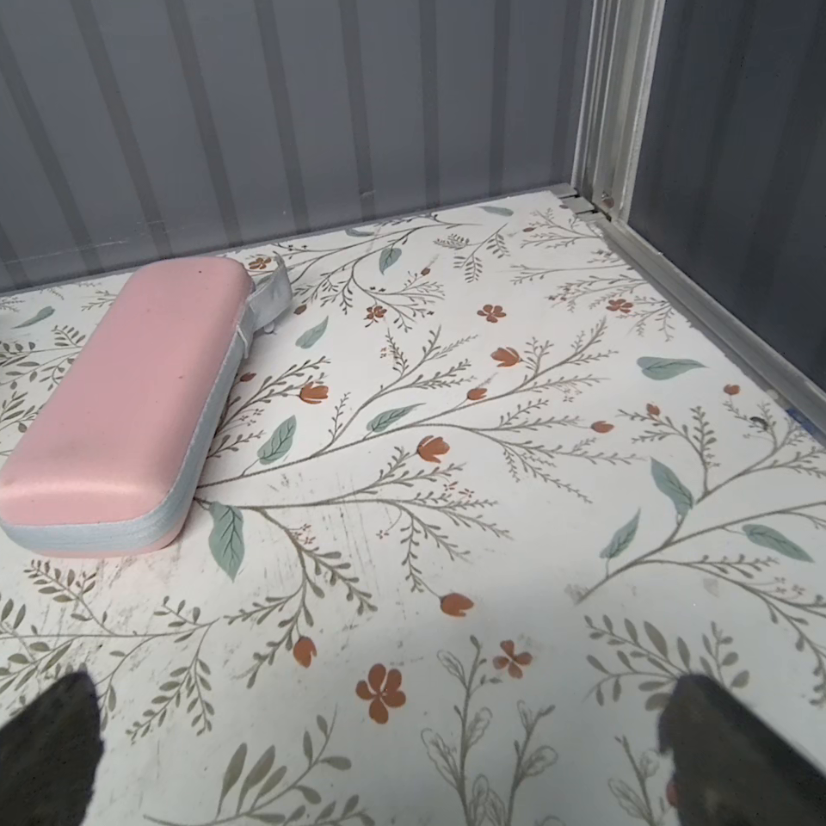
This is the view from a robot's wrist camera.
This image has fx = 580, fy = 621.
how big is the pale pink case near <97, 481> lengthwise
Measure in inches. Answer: It's about 6.8in long.
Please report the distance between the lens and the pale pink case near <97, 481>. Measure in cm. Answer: Depth: 22.4cm.
